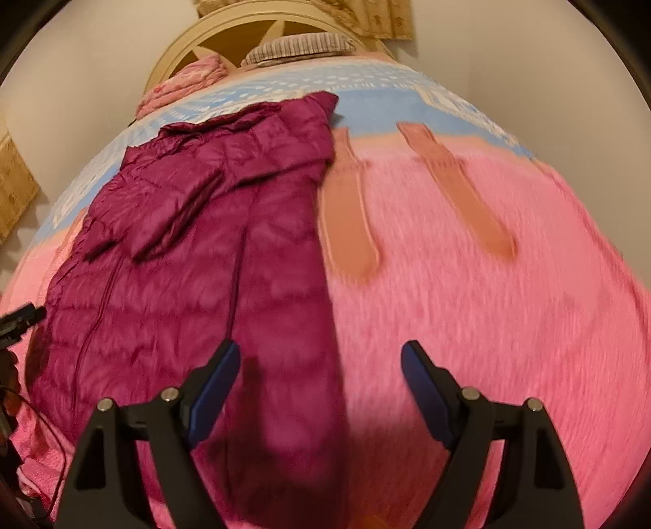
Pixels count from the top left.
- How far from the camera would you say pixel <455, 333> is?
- 0.130 metres
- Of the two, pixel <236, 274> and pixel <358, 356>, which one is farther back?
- pixel <236, 274>
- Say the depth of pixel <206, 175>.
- 0.210 metres
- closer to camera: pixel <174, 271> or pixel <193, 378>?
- pixel <193, 378>
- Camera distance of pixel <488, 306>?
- 0.135 metres
